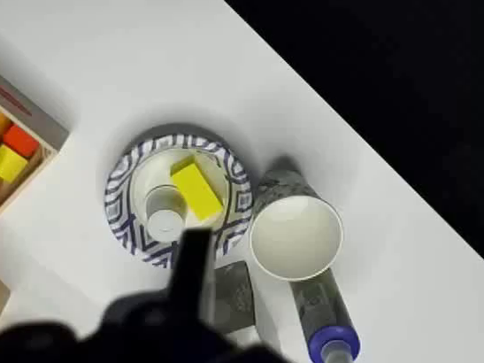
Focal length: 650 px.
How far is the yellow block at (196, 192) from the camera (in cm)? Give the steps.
Real size ≈ 6.7 cm
Edge pixels: (178, 163), (212, 216)
Apparent size = √((212 - 178)² + (216 - 163)²) = 63 px
Distance from the camera = focal length × real size / apparent size = 650 × 6.7 / 63 = 69.1 cm
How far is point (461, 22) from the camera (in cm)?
142.8
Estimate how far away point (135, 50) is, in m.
0.65
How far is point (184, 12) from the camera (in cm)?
63.7
